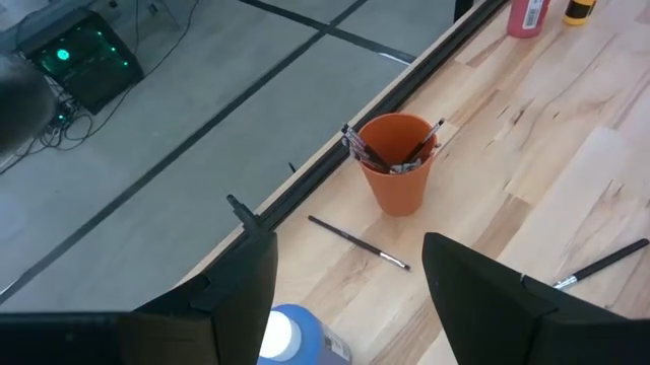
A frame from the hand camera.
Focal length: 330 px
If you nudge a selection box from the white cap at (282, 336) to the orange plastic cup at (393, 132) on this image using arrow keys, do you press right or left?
right
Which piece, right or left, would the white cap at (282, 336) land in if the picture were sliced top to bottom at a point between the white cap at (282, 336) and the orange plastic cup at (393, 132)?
left
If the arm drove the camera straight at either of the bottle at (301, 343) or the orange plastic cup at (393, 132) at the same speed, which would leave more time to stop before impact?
the orange plastic cup
